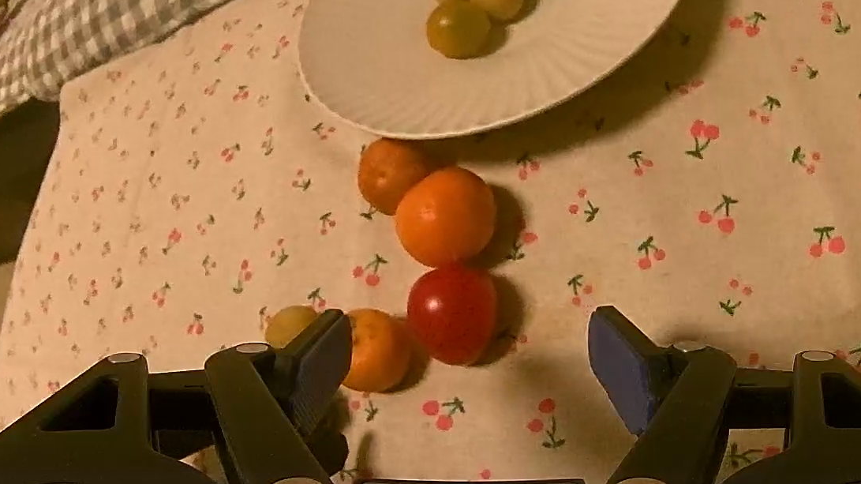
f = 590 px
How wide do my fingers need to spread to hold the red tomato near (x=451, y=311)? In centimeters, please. About 3.3cm
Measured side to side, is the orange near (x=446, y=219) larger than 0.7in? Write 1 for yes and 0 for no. 1
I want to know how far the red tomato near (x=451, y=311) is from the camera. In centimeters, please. About 20.9cm
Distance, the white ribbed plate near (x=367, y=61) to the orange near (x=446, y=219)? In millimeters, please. About 114mm
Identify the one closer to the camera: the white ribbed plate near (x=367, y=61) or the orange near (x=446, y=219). The orange
